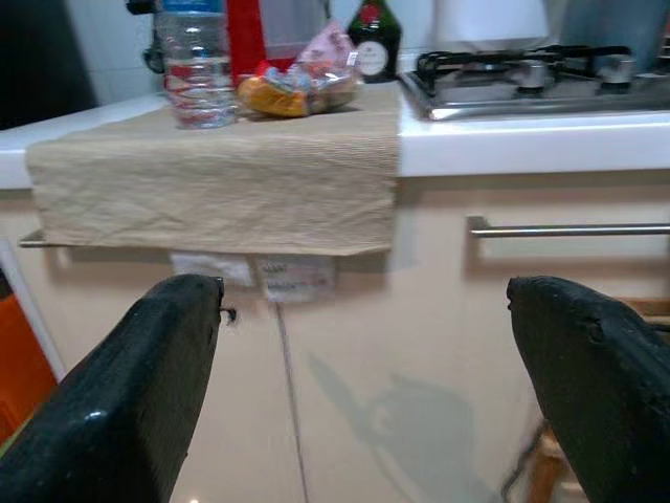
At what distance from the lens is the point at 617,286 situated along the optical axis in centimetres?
39.8

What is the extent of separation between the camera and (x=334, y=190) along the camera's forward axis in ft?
1.162

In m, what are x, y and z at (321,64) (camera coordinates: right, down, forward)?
(-0.011, -0.186, 0.436)

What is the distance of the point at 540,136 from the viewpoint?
1.101 feet

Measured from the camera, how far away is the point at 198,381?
84mm

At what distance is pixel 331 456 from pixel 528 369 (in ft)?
1.713

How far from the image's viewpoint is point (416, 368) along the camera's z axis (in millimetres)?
468

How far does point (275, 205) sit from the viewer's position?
1.194 ft

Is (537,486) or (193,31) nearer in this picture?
(193,31)

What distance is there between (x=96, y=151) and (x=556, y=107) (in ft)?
1.333

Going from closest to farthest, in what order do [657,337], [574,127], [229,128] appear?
1. [657,337]
2. [574,127]
3. [229,128]

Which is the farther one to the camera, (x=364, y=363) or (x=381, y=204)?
(x=364, y=363)

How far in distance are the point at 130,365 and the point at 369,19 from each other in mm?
758

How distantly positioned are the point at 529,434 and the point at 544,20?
0.551 m

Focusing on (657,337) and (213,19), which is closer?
(657,337)

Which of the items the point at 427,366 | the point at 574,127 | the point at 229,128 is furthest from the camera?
the point at 427,366

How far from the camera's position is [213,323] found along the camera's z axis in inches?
3.79

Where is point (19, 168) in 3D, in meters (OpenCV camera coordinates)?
(-0.284, -0.070, 0.384)

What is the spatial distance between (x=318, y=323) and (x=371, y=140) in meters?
0.206

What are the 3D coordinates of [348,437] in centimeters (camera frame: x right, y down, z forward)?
(1.9, 24.2, 53.2)

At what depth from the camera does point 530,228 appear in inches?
14.39

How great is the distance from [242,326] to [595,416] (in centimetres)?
42.0

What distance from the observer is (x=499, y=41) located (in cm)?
60.5
